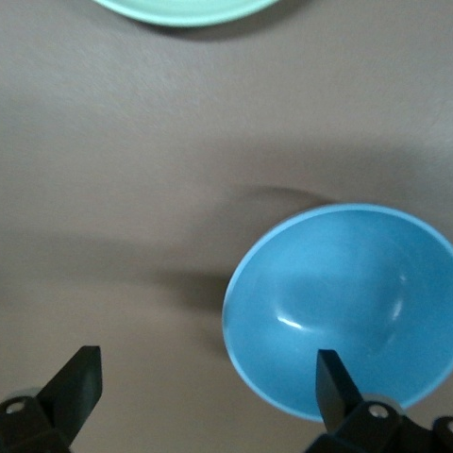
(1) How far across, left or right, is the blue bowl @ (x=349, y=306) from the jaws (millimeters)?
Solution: Right by 92 millimetres
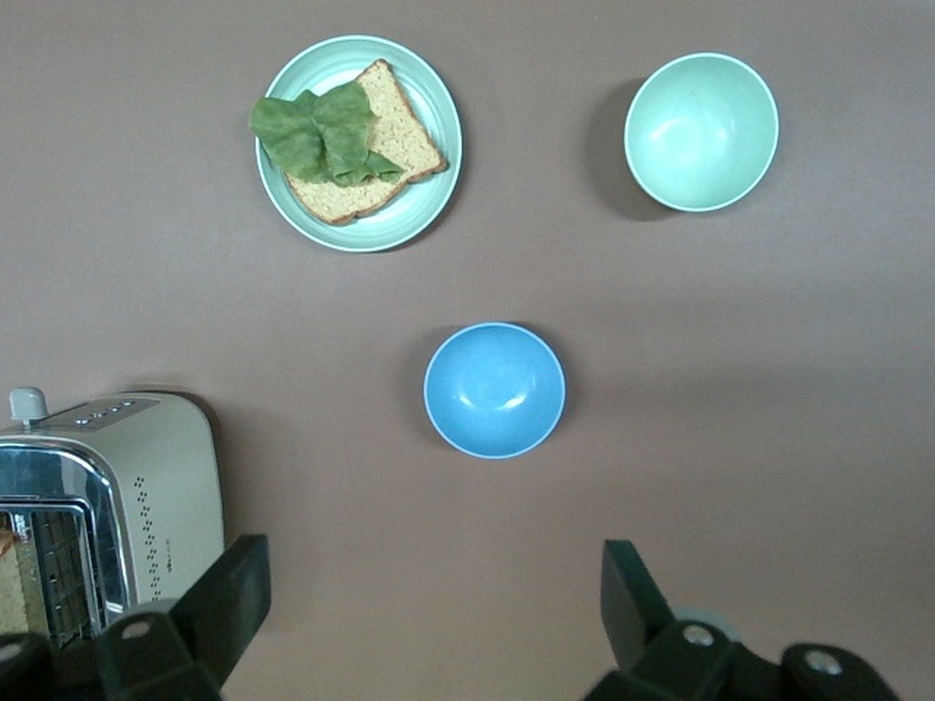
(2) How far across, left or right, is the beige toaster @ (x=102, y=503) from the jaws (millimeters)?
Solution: Left by 284 millimetres
